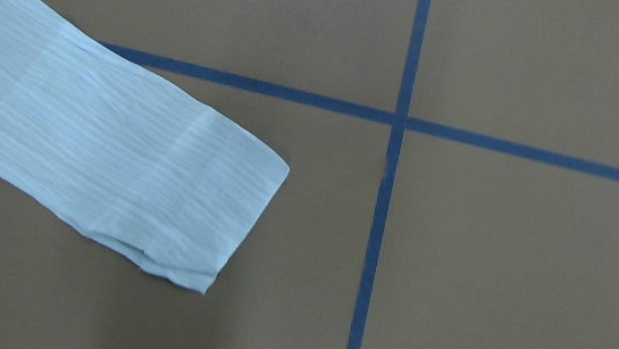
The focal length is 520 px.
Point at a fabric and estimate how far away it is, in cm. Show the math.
Pixel: (155, 175)
Edges: (13, 183), (112, 52)
Apparent size = sqrt((112 - 13)**2 + (183 - 52)**2) = 164 px
Real size ~ 11.6 cm
Distance = focal length * real size / apparent size = 520 * 11.6 / 164 = 36.8 cm
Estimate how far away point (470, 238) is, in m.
0.396
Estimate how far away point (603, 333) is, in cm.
39.3
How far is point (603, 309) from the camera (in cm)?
39.6
